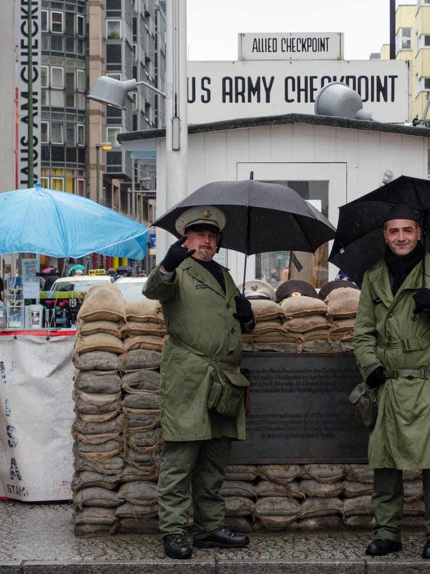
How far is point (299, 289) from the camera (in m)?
9.531
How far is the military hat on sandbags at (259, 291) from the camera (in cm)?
1062.5
